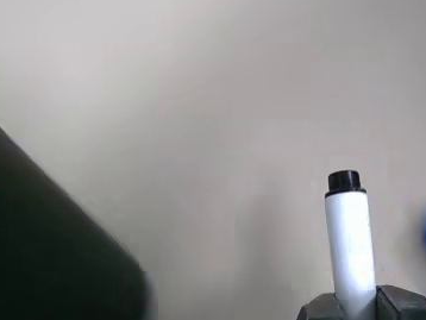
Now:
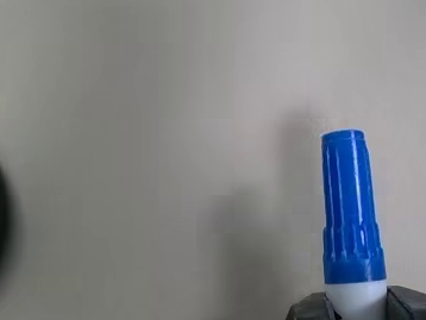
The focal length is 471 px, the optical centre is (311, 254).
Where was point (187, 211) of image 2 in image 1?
[284, 235]
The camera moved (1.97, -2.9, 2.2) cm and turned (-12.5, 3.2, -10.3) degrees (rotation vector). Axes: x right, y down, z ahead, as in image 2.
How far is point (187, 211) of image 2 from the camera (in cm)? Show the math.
In image 1: (284, 235)
Lens distortion: small
Corrected for the turn = (284, 235) rotated by (12.5, -3.2, 10.3) degrees = (270, 122)
Disparity in y = 122 - 211 = -89 px
Pixels from centre = 122 - 254 = -132 px
Depth = (focal length * move down - pixels from centre * move ahead) / disparity = (471 * (-2.9) - (-132) * 2.2) / (-89) = (-1365.9 - (-290.4)) / (-89) = -1075.5 / (-89) = 12.1 cm
